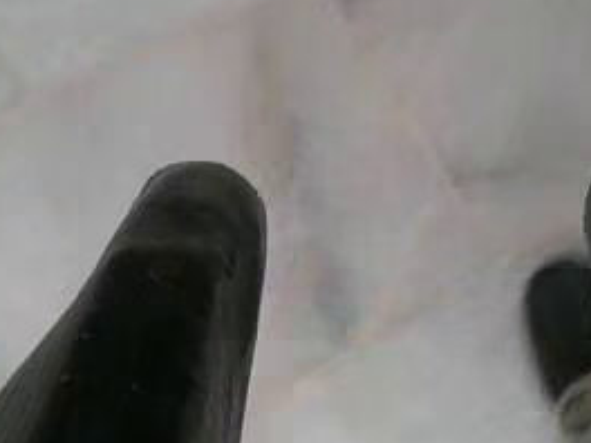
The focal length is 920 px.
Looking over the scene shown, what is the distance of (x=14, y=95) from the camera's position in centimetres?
69.3

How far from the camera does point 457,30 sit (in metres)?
0.64

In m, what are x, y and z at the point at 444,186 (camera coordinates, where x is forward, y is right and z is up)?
(0.648, 0.107, 0.025)

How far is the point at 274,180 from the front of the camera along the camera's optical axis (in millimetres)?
665

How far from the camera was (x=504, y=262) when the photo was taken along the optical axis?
645 millimetres

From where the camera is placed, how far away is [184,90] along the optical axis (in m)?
0.67

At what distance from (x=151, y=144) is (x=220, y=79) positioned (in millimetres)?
70

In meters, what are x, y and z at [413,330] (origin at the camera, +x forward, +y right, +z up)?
(0.658, 0.085, -0.078)

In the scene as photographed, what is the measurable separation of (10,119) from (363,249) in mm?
281

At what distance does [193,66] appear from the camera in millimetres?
669

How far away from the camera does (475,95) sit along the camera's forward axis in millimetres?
640

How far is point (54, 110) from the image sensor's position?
68.9 centimetres

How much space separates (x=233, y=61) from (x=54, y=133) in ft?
0.48

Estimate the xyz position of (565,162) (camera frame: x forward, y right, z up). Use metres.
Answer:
(0.634, 0.192, 0.042)

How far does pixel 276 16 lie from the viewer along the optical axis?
2.157 feet

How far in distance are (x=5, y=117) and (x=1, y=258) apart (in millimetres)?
106
